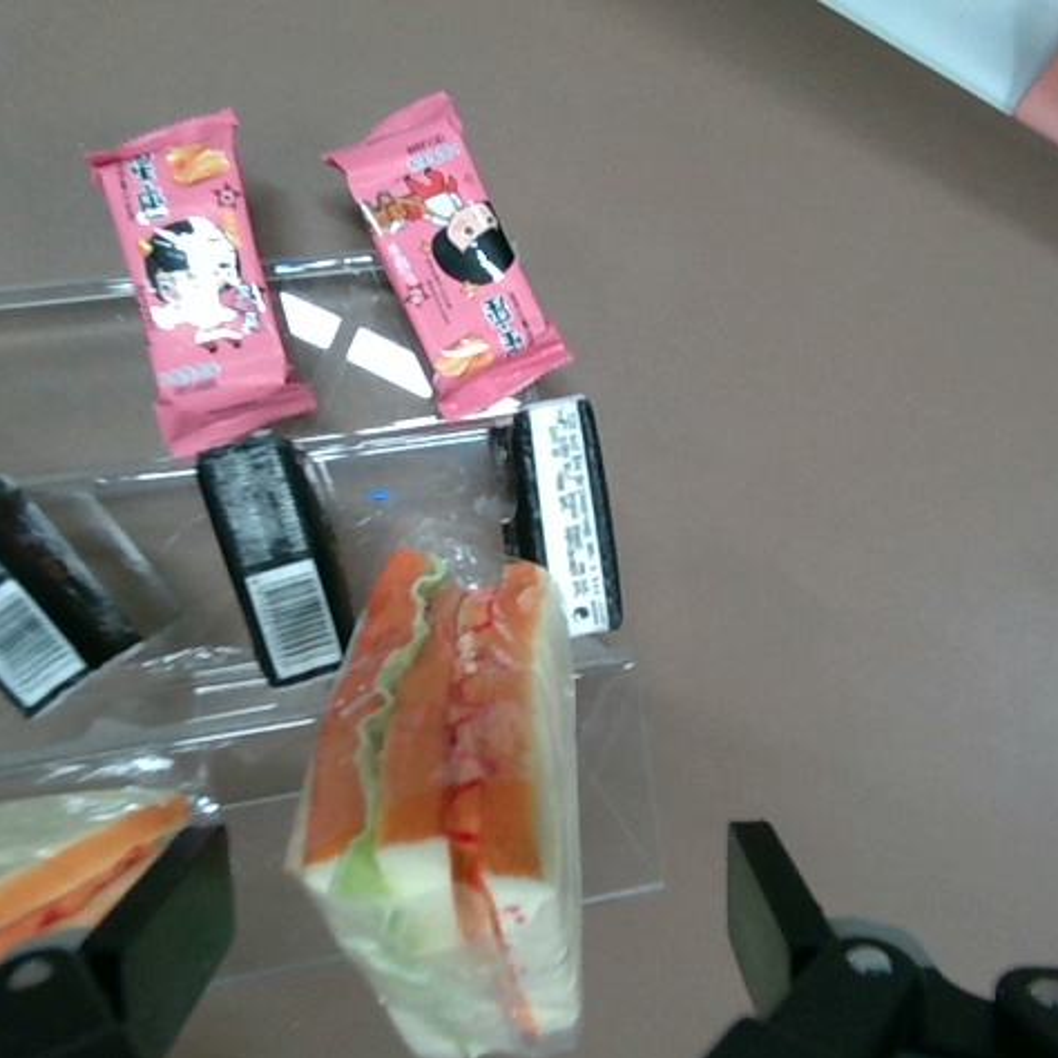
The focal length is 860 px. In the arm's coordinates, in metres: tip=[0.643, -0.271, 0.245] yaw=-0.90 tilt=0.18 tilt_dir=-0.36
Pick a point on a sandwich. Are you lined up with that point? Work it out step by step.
Sandwich: at (447, 782)
Going straight down, the gripper lands at: (487, 832)
Offset right in the picture ≈ -0.007 m
Offset up in the picture ≈ 0.006 m
Picture right, in the arm's axes = (cos(yaw), sin(yaw)) = (cos(-0.90), sin(-0.90)) = (0.622, -0.783)
Picture up, in the arm's axes = (-sin(yaw), cos(yaw)) = (0.783, 0.622)
Move = offset right × picture right + offset up × picture up = -0.007 × (0.622, -0.783) + 0.006 × (0.783, 0.622) = (0.000, 0.009) m
Target = tip + move = (0.643, -0.271) + (0.000, 0.009) = (0.643, -0.262) m
Length of the move = √(0.000² + 0.009²) = 0.009 m
Lined up (within 0.02 m)? 0.009 < 0.02, so yes
